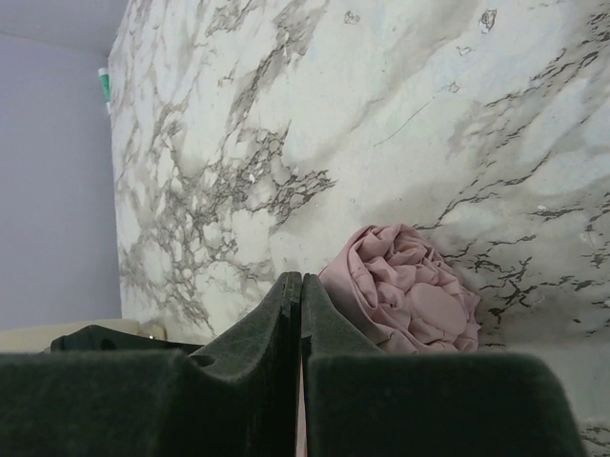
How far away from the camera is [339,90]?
8.49 inches

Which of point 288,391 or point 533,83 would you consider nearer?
point 288,391

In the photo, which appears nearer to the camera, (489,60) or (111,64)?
(489,60)

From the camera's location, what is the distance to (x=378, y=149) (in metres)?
0.193

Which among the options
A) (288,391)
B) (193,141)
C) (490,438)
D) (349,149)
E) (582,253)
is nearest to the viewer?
(490,438)

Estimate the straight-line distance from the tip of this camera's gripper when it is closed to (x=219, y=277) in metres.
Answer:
0.209

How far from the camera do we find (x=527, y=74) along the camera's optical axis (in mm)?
136

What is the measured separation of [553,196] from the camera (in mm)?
130

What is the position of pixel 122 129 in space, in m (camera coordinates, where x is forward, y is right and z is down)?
(0.617, -0.269, -0.146)

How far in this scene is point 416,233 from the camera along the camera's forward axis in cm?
16.5

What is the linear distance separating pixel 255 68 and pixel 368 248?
19.3 cm

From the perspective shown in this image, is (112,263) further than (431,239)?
Yes

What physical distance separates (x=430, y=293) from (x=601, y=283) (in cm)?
5.0

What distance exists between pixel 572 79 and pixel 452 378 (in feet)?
0.428

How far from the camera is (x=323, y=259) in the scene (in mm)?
230

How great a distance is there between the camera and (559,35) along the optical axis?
12.8 centimetres

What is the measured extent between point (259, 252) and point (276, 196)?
0.147 ft

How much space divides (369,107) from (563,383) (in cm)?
13.9

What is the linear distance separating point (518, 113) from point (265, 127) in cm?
17.3

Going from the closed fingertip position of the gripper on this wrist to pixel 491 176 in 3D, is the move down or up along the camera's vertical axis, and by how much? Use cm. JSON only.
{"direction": "up", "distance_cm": 3.9}

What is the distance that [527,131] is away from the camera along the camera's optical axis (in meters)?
0.137

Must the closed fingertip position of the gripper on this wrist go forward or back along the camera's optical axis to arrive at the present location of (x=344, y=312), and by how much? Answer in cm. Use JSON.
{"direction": "back", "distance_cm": 2.1}

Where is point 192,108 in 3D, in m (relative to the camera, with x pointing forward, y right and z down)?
(0.386, -0.104, -0.111)

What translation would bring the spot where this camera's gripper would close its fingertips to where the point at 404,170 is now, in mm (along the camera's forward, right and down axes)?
(32, 44, -45)

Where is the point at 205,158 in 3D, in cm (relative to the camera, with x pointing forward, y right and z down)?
(36.3, -8.6, -6.1)

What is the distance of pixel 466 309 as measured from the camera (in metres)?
0.146

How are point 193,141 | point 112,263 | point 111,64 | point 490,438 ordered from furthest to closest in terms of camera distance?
point 112,263
point 111,64
point 193,141
point 490,438
